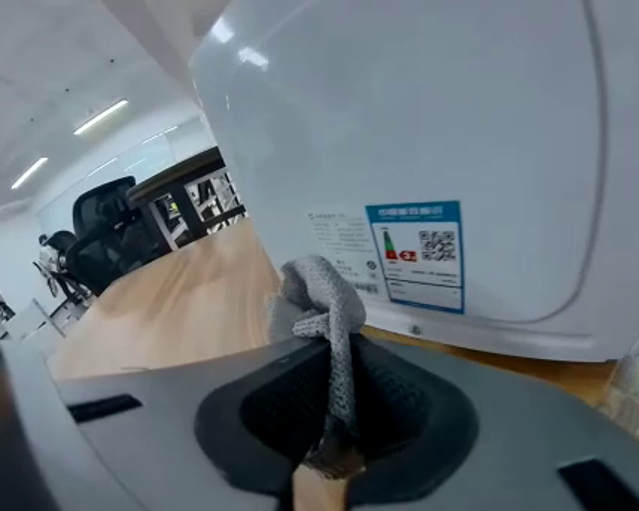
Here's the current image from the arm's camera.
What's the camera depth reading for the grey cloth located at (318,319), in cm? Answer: 10.4
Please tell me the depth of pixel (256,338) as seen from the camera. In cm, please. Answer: 23.7
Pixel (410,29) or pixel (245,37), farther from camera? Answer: pixel (245,37)
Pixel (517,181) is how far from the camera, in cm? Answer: 5.8
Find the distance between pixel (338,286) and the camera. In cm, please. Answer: 10.2
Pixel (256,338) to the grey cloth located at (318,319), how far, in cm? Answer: 16.0
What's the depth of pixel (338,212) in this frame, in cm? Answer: 12.0
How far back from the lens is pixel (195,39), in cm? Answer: 246.8
